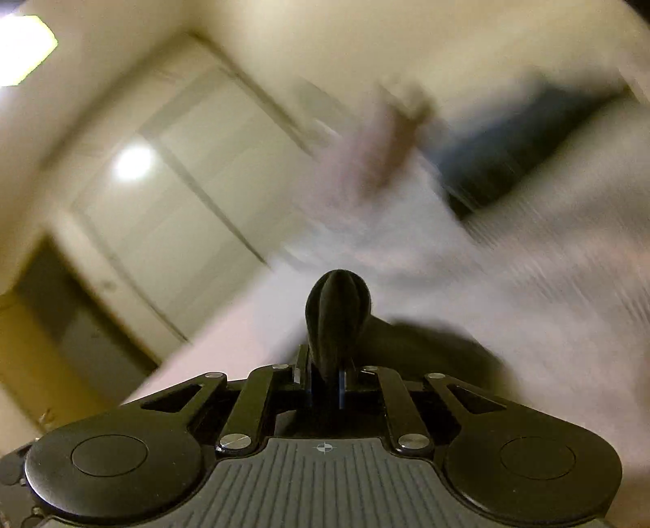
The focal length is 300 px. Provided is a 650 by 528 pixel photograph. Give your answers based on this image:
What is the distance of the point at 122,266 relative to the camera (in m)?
1.84

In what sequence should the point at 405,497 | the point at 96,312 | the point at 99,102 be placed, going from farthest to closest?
the point at 96,312 → the point at 99,102 → the point at 405,497

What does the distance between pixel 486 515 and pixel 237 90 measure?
8.351 ft

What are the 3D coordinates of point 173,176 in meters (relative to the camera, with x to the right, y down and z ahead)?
(-1.119, -0.771, 1.870)

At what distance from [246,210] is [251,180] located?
0.22 m

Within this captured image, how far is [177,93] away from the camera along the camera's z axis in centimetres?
180.7

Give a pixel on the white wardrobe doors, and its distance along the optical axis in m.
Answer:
[183,195], 1.898 m

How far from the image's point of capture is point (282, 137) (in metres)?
2.02

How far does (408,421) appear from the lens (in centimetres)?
6.5

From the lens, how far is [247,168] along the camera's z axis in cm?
198.6

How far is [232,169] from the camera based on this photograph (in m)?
1.96

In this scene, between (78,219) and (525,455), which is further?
(78,219)

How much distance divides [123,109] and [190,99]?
1.984 feet

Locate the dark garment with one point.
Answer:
(518,146)

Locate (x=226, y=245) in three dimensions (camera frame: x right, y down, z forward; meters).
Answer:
(-0.704, -0.261, 1.990)

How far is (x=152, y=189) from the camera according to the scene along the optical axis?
1841 mm

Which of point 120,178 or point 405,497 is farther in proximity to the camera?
point 120,178

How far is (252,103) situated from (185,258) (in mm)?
1277

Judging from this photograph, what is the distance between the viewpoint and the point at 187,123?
1.85 metres
